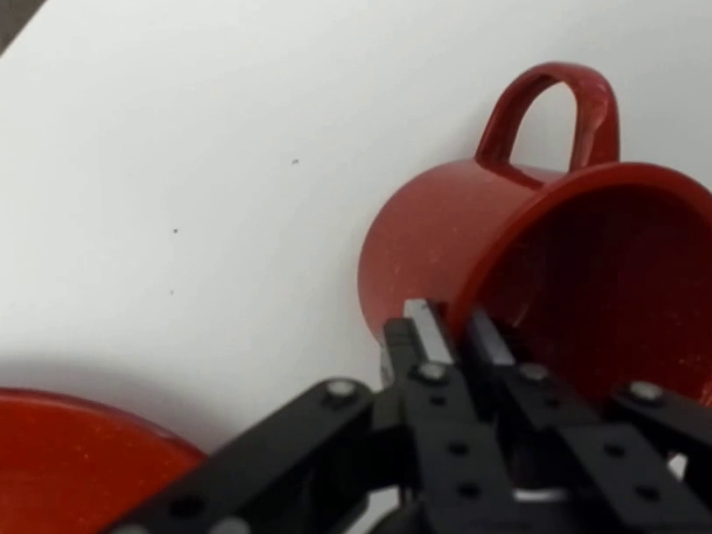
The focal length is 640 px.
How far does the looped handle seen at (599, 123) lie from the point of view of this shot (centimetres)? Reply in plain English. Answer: The looped handle seen at (599, 123) is at a depth of 17.7 centimetres.
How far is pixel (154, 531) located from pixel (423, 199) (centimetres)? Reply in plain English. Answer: A straight line from pixel (154, 531) to pixel (423, 199) would be 15.1 centimetres long.
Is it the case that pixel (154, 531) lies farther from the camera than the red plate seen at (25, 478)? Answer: No.
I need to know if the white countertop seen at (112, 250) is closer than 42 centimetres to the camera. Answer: Yes.
